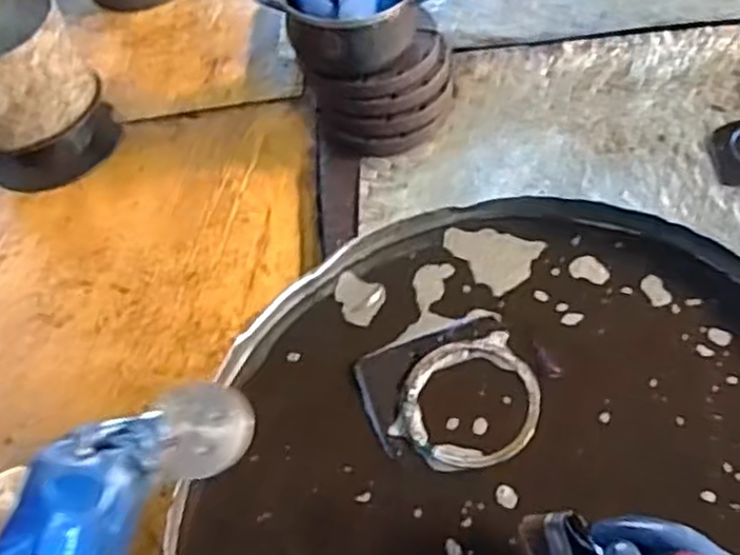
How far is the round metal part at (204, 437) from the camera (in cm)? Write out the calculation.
Edges: (152, 408), (253, 408)
Physical size ≈ 7.2 cm
Apparent size = 253 - 152 = 101 px
Focal length ≈ 760 px
Distance from the camera = focal length × physical size / apparent size = 760 × 7.2 / 101 = 54.2 cm
